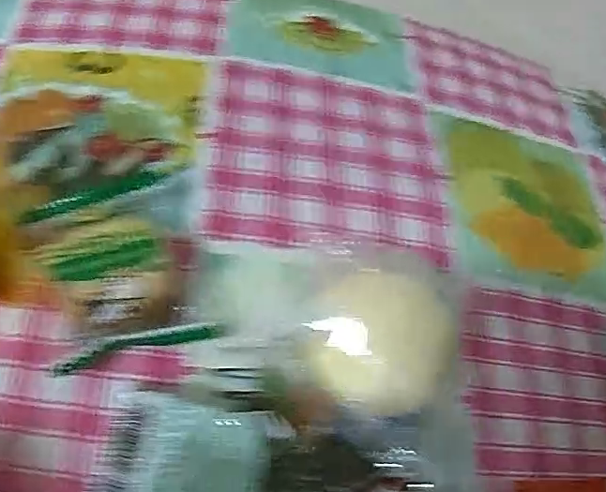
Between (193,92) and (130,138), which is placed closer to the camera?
(130,138)

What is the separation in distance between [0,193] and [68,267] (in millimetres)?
46

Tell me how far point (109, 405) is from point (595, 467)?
0.733 ft

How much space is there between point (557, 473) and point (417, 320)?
4.32 inches

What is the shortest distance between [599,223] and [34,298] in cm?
32.2

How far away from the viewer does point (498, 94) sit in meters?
0.38

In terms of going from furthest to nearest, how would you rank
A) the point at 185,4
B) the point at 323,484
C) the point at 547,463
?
the point at 185,4 → the point at 547,463 → the point at 323,484

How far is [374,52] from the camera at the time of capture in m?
0.36

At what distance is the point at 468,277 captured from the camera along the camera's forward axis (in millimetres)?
278

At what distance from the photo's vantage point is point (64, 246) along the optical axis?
21.1 cm

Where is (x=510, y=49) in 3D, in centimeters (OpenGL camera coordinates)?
(16.6, 15.9, -41.7)

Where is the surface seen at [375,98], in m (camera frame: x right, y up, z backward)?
(0.044, 0.088, -0.334)

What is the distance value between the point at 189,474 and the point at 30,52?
0.840 feet

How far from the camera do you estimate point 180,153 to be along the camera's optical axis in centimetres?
27.7

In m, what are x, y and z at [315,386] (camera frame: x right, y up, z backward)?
(0.005, -0.049, -0.199)

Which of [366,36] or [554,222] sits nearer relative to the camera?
[554,222]

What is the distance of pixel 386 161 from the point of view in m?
0.31

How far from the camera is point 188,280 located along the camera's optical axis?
24.0 cm

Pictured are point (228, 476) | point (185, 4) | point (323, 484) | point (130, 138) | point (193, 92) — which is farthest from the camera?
point (185, 4)

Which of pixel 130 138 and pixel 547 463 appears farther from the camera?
pixel 130 138

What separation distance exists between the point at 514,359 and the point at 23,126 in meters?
0.27

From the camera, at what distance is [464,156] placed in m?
0.33

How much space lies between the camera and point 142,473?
16.4 centimetres
